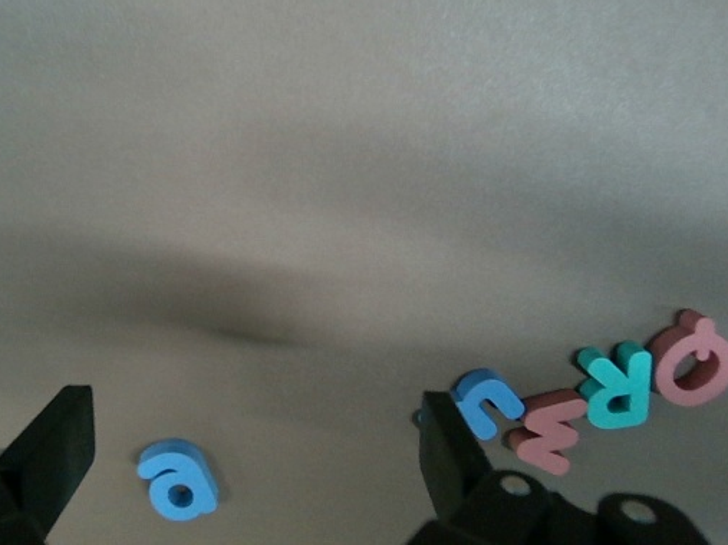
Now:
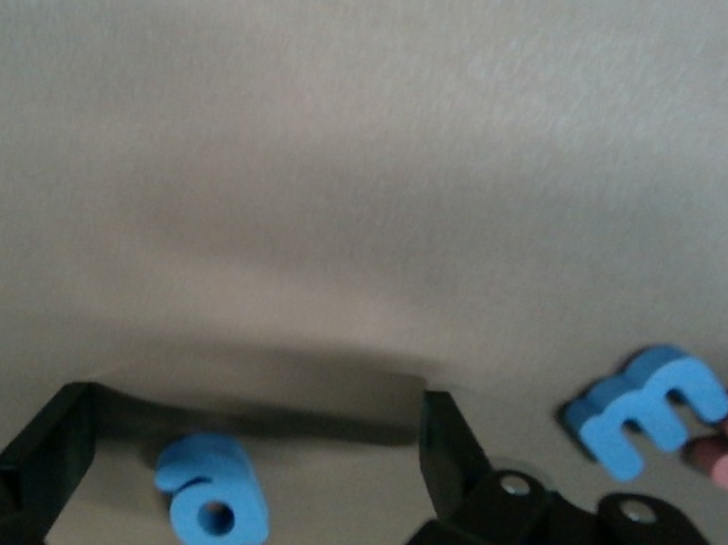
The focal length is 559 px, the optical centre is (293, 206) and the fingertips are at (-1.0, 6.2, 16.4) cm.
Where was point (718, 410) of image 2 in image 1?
[515, 412]
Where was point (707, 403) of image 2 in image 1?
[506, 407]
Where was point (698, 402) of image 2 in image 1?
[500, 406]
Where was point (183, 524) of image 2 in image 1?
[157, 498]
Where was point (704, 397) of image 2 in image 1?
[504, 403]
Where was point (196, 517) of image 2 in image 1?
[166, 494]
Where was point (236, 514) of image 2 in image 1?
[194, 492]
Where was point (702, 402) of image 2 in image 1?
[503, 406]
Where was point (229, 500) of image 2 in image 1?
[189, 483]
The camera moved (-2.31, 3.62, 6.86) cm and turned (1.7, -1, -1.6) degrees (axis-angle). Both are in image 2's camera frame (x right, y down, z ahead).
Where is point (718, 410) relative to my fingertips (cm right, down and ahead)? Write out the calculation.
In image 1: (515, 412)
Lens distortion: small
Without the rotation = (515, 412) rotated by (-1.7, 1, 1.6) degrees = (523, 439)
Parallax in x = 523 − 718 = -195 px
Pixels from centre = 523 − 293 = 230 px
Depth = (focal length × move right − pixels from centre × move ahead) / parallax = (559 × (-2.31) − 230 × 6.86) / (-195) = (-1291.29 − 1577.8) / (-195) = -2869.09 / (-195) = 14.7 cm
Right of the camera = (x − centre x) × depth / focal length = (718 − 293) × 14.7 / 559 = 11.2 cm
Down from the camera = (y − centre y) × depth / focal length = (410 − 206) × 14.7 / 559 = 5.4 cm
From the fingertips = (right, down, depth) − fingertips = (11.2, 5.4, 14.7) − (-1.0, 6.2, 16.4) = (12.2, -0.8, -1.7) cm
Would the fingertips close on that exact spot? no
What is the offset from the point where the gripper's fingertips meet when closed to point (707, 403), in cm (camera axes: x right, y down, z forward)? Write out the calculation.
In image 1: (506, 407)
Lens distortion: small
Without the rotation = (506, 407) rotated by (-1.7, 1, 1.6) degrees = (514, 434)
Parallax in x = 514 − 707 = -193 px
Pixels from centre = 514 − 293 = 221 px
Depth = (focal length × move right − pixels from centre × move ahead) / parallax = (559 × (-2.31) − 221 × 6.86) / (-193) = (-1291.29 − 1516.06) / (-193) = -2807.35 / (-193) = 14.5 cm
Right of the camera ≈ 10.9 cm
Down from the camera ≈ 5.2 cm
From the fingertips = (right, down, depth) − fingertips = (10.9, 5.2, 14.5) − (-1.0, 6.2, 16.4) = (11.9, -1.0, -1.9) cm
Would the fingertips close on that exact spot? no
